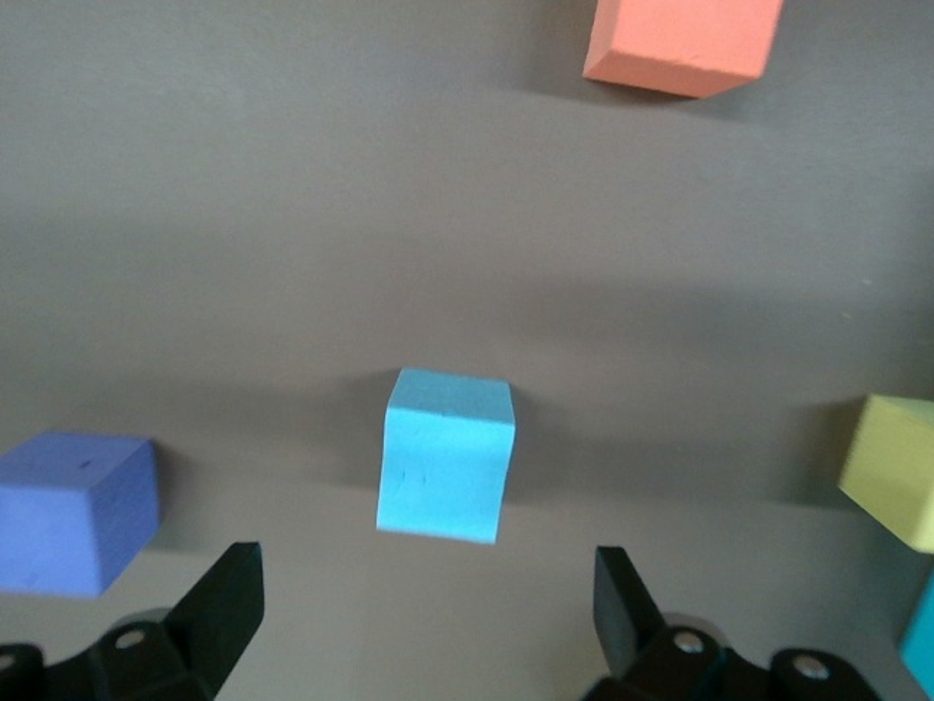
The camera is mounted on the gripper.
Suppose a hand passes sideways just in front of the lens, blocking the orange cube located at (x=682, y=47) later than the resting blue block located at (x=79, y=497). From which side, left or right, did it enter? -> Left
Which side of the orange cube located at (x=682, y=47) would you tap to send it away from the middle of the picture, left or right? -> Left
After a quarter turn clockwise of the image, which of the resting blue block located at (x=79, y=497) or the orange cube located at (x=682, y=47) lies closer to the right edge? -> The orange cube
